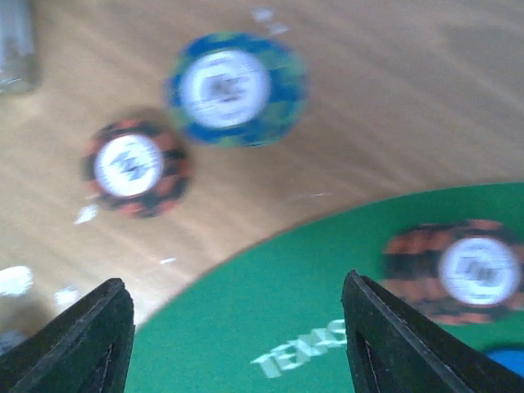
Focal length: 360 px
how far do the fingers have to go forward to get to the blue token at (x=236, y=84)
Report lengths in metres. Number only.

0.051

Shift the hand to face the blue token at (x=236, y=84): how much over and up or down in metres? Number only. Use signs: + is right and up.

(-0.001, 0.045)

